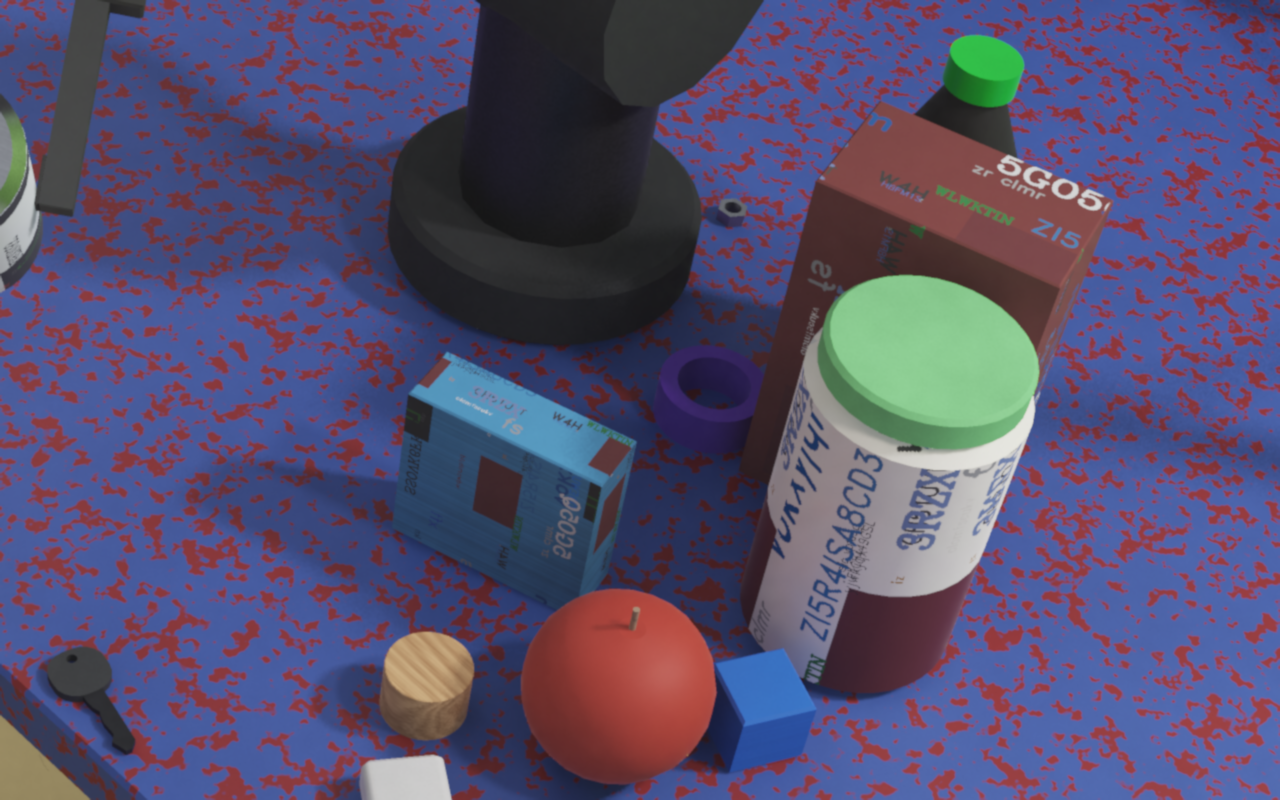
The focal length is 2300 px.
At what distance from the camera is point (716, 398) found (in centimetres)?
100.6

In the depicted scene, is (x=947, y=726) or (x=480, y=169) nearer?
(x=947, y=726)

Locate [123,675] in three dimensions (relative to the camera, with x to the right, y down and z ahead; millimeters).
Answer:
(-190, 102, 849)

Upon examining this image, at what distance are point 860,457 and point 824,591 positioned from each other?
70mm

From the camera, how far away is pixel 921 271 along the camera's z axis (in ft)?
2.848

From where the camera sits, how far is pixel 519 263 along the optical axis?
996 mm

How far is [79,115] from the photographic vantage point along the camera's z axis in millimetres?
760

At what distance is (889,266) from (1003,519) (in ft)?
0.521

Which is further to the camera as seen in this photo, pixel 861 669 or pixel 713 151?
pixel 713 151

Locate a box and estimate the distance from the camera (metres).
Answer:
(510, 482), 0.872 metres

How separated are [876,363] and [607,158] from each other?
216mm

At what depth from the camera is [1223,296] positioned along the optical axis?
1.114m

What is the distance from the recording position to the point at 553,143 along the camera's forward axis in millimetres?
969

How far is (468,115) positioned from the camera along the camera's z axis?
1.005 m

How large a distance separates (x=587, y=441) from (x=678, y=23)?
0.179m

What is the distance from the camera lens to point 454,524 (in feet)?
2.958

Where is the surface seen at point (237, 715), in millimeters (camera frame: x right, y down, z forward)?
(-148, 116, 844)

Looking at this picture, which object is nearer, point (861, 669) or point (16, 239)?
point (16, 239)
